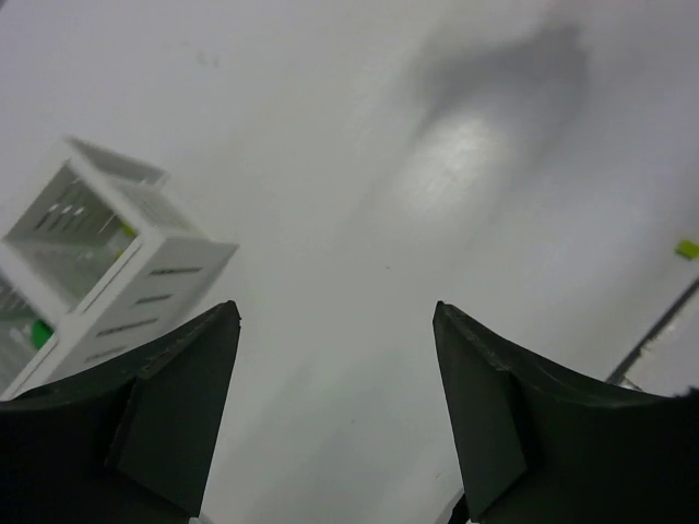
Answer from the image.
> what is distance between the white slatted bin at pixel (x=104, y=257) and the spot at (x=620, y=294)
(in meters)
0.452 meters
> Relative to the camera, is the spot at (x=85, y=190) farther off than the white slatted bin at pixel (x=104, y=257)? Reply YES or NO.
NO
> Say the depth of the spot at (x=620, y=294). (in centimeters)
36.3 centimeters
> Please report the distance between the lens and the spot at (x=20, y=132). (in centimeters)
44.4 centimeters
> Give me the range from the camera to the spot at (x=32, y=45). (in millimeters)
442 millimeters
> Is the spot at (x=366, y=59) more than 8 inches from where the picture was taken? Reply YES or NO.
YES
